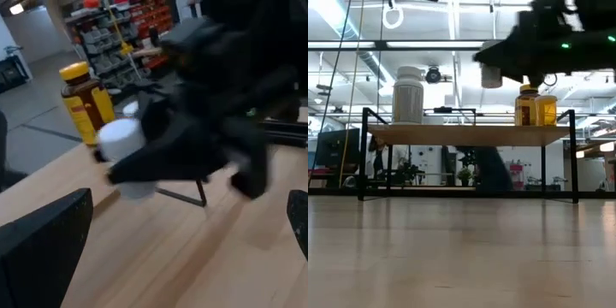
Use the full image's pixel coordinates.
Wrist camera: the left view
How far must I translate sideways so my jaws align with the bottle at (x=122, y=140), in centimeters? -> 5 cm left
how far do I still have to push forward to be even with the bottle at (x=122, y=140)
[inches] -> around 4 in
